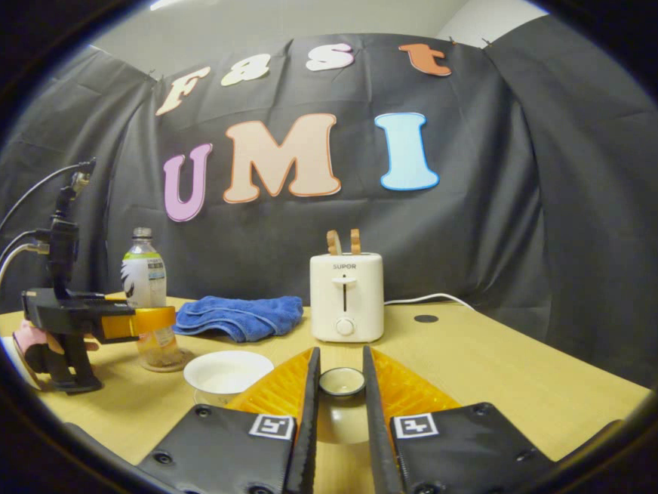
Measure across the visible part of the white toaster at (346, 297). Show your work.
Physical size ≈ 13.2 cm
Edge pixels: (310, 297), (382, 297)
Apparent size = 382 - 310 = 72 px
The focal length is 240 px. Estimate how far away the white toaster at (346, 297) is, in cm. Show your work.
Distance from the camera = focal length * physical size / apparent size = 240 * 13.2 / 72 = 44.0 cm
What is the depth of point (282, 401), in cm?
8.1
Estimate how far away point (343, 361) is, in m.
0.349
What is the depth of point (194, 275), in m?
0.824
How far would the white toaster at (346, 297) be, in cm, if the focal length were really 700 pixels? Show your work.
Distance from the camera = focal length * physical size / apparent size = 700 * 13.2 / 72 = 128.3 cm
